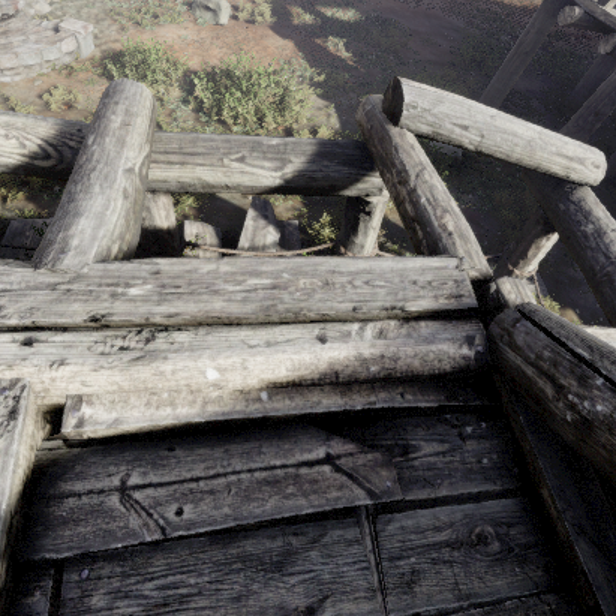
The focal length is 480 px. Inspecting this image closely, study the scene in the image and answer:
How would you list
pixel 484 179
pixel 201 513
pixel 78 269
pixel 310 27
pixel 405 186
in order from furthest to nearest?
pixel 310 27, pixel 484 179, pixel 405 186, pixel 78 269, pixel 201 513

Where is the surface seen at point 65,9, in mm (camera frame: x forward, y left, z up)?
(10119, 4978, 6200)

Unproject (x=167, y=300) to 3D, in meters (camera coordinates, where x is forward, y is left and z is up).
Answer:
(2.31, 0.65, 0.04)

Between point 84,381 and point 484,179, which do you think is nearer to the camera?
point 84,381

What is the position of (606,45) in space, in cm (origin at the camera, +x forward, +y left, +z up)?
(690, -468, 411)

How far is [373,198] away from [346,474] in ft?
11.2

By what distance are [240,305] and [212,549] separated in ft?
3.39

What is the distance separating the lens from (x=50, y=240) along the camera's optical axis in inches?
96.9

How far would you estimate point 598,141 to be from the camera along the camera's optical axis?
1037 cm

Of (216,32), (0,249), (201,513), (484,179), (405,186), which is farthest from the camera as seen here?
(216,32)

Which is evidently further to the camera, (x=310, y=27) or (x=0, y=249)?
(x=310, y=27)

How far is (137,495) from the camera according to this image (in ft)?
6.44

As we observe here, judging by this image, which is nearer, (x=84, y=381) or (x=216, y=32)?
(x=84, y=381)

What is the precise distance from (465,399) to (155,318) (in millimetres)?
1565

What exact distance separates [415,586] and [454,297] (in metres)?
1.41

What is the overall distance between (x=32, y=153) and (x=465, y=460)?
13.1 feet

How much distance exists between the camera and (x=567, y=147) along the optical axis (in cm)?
438

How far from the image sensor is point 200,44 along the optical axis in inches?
398

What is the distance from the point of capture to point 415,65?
10.9m

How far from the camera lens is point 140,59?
350 inches

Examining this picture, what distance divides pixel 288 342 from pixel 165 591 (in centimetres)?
104

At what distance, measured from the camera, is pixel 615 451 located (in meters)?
1.64

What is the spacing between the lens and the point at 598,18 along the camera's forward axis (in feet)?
23.5
